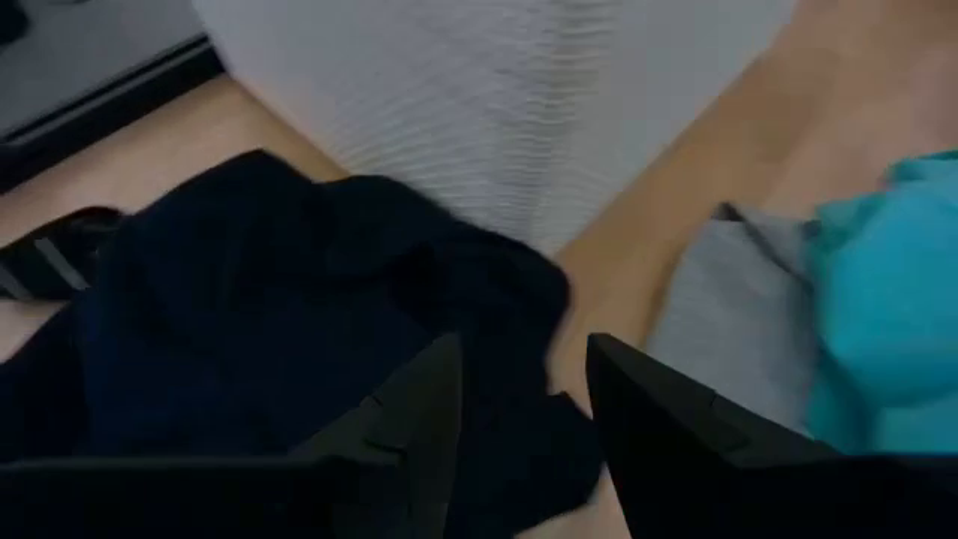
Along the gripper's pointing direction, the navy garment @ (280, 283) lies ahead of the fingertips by 81 millimetres.
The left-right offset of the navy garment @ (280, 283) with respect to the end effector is 90 millimetres left.
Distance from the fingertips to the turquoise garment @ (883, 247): 213 millimetres.
